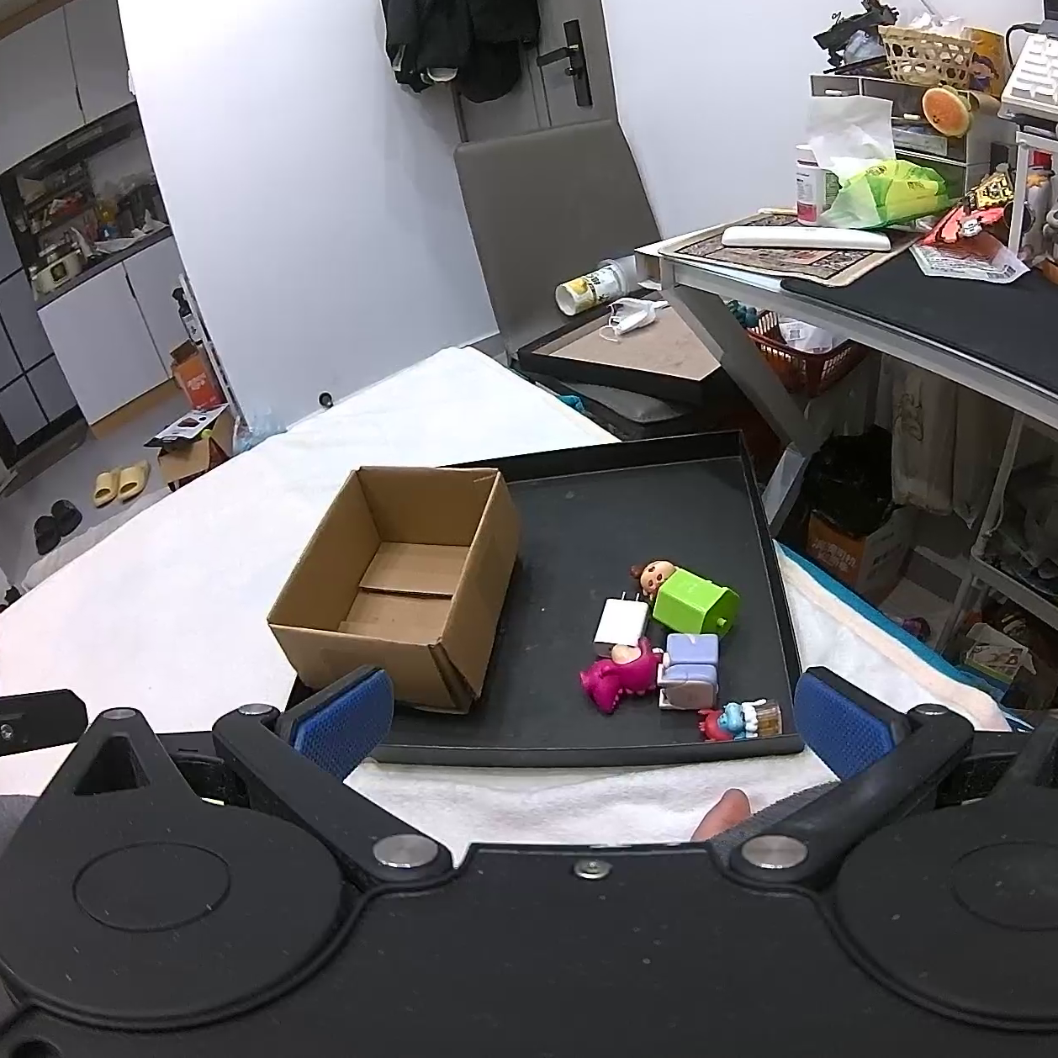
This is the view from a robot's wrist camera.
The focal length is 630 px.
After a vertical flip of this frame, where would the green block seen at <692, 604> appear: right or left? right
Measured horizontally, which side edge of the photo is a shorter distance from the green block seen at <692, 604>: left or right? right
